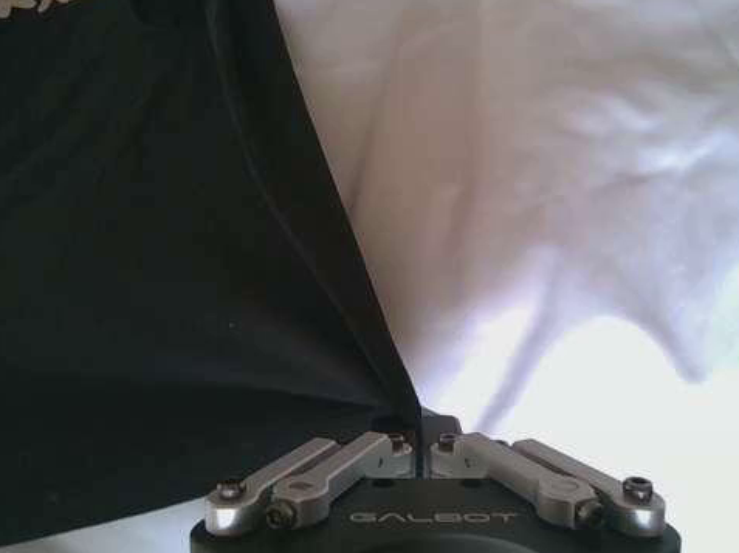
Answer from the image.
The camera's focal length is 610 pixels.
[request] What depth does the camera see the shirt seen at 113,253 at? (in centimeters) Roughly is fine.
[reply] 33 cm
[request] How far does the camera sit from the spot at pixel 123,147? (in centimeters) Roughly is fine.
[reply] 37 cm
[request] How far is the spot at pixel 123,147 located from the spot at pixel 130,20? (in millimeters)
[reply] 120 mm
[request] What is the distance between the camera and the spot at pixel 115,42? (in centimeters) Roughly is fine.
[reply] 43 cm
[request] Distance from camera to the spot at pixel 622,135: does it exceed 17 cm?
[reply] yes
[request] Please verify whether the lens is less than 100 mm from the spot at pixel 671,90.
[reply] no
